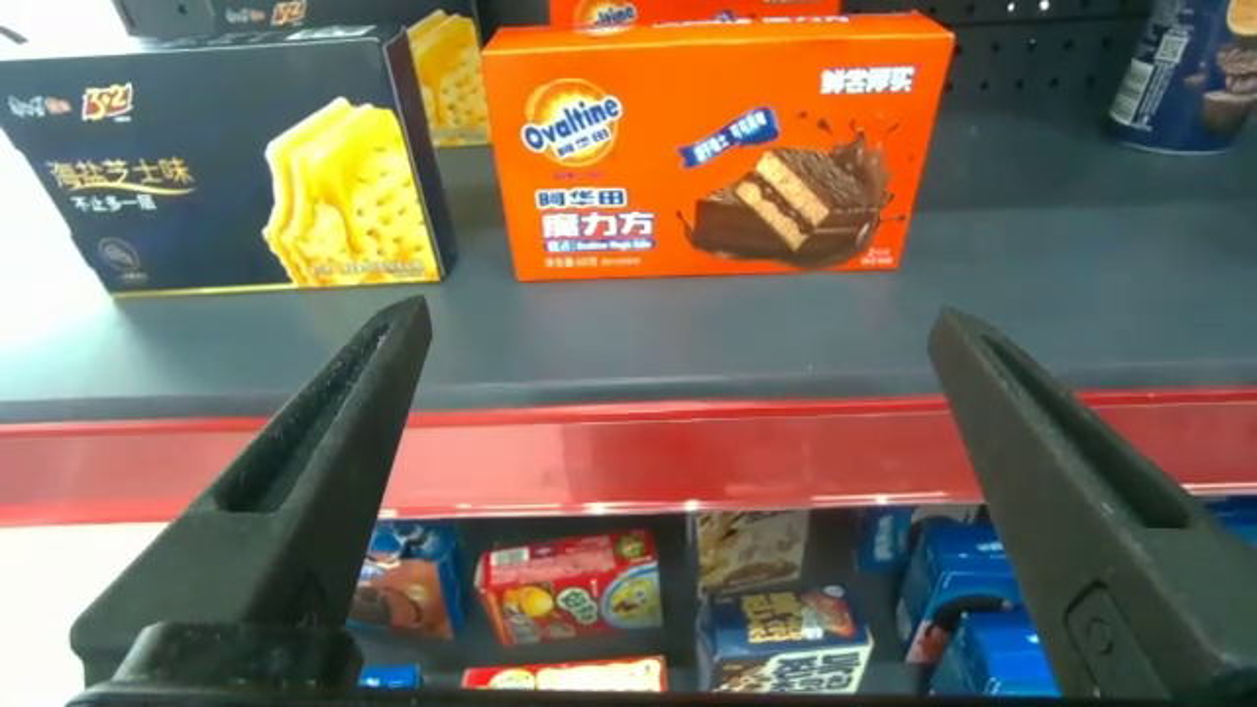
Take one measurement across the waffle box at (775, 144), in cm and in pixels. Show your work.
Physical size ≈ 16.8 cm
Edges: (496, 153), (928, 140)
Size in pixels = √((928 − 496)² + (153 − 140)²) = 432 px
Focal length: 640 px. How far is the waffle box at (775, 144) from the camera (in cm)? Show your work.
Depth = focal length × physical size ÷ size in pixels = 640 × 16.8 ÷ 432 = 24.9 cm
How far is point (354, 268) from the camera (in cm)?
28.4
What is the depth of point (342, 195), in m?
0.262
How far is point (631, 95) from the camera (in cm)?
23.5
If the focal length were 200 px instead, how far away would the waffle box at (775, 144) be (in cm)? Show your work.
Depth = focal length × physical size ÷ size in pixels = 200 × 16.8 ÷ 432 = 7.8 cm
